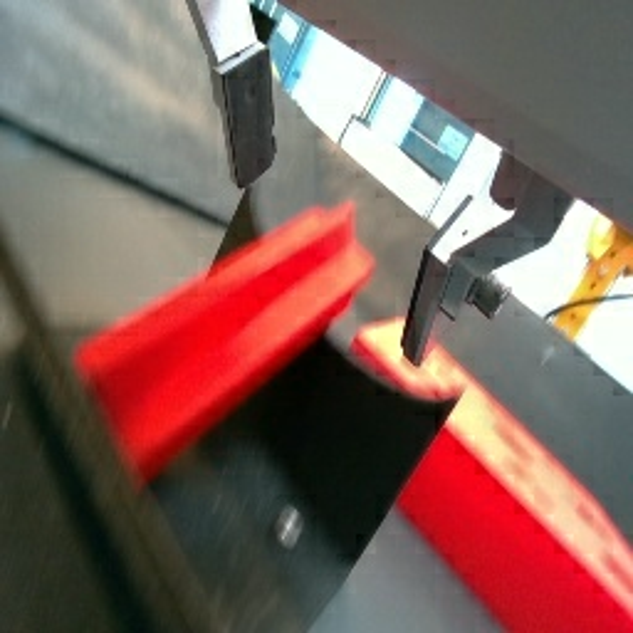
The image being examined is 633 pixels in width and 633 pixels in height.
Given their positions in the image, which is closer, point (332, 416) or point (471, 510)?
point (332, 416)

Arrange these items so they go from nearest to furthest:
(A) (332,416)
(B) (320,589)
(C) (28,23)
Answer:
(B) (320,589) < (A) (332,416) < (C) (28,23)

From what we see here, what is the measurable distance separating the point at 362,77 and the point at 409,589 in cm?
329.3

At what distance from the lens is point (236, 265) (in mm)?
127

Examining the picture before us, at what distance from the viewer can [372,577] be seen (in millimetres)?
170

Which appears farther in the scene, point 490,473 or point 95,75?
point 95,75

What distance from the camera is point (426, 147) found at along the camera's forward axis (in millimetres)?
2782

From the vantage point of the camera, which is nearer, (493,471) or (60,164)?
(493,471)

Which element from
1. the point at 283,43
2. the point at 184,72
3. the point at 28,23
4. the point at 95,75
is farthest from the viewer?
the point at 283,43

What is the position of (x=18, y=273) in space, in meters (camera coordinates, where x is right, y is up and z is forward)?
(-0.075, 0.008, 0.099)

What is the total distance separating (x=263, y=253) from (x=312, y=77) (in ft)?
11.34

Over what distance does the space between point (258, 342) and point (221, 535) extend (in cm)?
4.8

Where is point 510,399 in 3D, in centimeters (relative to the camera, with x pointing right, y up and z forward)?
(26.7, -8.3, 50.9)

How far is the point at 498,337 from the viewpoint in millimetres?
529

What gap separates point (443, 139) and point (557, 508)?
2.82 metres

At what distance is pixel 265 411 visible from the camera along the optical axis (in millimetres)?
173

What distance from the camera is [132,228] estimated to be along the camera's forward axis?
10.48 inches

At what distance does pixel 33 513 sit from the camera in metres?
0.10

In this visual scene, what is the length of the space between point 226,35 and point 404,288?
0.49m

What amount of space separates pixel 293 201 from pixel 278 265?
1.501 ft

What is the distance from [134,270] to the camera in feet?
0.75

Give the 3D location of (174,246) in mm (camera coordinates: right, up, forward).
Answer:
(-103, 41, 295)

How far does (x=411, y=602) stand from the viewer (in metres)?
0.17
